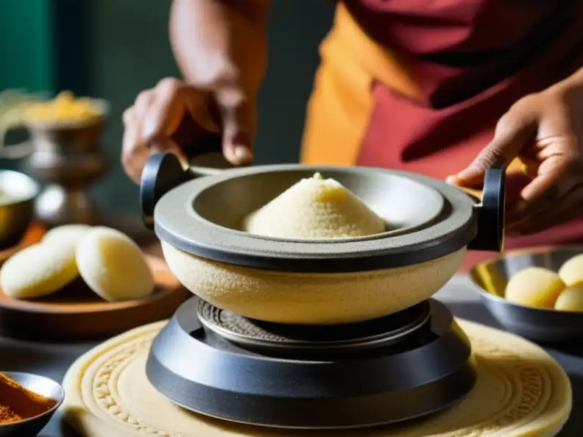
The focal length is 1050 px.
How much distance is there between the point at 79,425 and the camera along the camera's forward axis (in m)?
0.94

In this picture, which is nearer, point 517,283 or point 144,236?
point 517,283

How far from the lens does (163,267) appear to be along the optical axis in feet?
4.59

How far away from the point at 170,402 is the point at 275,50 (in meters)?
2.24

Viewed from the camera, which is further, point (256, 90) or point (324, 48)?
point (324, 48)

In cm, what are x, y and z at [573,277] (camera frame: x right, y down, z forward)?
(33, 7, 123)

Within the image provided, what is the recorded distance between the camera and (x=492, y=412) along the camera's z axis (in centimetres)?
97

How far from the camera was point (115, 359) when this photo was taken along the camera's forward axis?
1.10m

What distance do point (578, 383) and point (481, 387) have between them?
12 centimetres

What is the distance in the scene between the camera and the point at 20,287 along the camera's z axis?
4.15ft

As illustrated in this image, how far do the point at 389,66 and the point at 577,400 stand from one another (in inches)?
32.5

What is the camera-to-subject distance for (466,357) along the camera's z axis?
101cm

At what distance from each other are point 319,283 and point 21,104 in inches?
64.5

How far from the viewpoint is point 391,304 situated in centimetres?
91

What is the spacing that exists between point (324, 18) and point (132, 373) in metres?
2.19

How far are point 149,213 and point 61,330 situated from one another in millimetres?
234

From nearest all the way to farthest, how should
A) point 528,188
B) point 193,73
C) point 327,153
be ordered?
1. point 528,188
2. point 193,73
3. point 327,153

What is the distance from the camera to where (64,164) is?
2118 millimetres

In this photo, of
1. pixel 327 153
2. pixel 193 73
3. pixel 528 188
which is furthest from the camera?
pixel 327 153

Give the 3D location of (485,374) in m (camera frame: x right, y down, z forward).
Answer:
(0.20, 0.16, 1.06)

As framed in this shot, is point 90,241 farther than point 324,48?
No

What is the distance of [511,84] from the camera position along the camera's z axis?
65.1 inches

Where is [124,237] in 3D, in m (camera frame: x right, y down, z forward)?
(-0.21, 0.02, 1.30)
